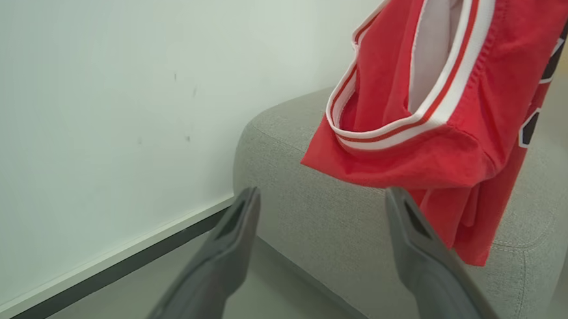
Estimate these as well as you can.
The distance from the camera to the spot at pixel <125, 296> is 64.1 cm.
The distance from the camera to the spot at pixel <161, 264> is 71.5 cm.
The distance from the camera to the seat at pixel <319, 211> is 49.7 cm.
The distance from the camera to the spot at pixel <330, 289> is 53.3 cm.
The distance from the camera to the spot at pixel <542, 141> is 50.7 cm.
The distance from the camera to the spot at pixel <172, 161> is 69.0 cm.
